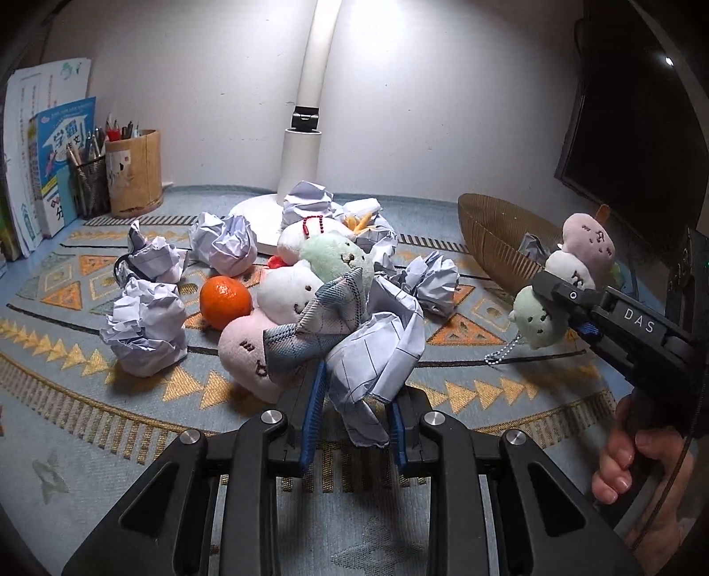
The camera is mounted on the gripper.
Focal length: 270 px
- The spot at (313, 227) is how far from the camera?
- about 19.7 cm
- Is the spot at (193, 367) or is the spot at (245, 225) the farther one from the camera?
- the spot at (245, 225)
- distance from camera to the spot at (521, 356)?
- about 21.3 cm
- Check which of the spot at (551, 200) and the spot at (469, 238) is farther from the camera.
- the spot at (551, 200)
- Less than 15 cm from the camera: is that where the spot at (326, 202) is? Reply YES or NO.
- NO
